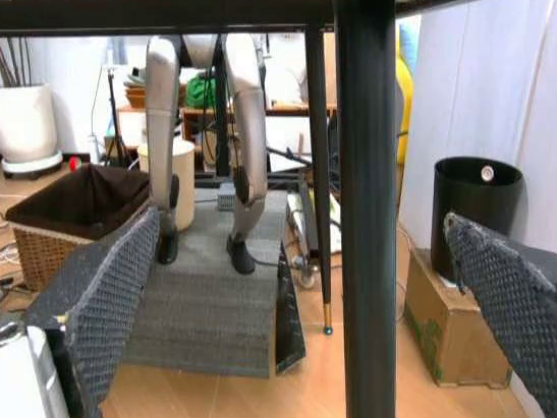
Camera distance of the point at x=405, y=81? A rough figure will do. About 1.8 metres
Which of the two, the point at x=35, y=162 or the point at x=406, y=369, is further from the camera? The point at x=35, y=162
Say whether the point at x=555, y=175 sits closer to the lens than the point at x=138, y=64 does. Yes
